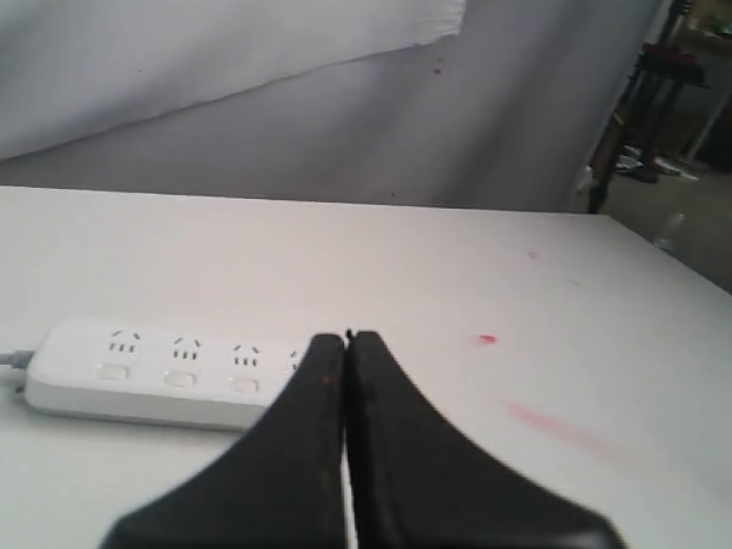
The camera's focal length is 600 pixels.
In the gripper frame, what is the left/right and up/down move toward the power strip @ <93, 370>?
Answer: left: 0.154 m / down: 0.135 m
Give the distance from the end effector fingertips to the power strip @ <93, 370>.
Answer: 0.302 m
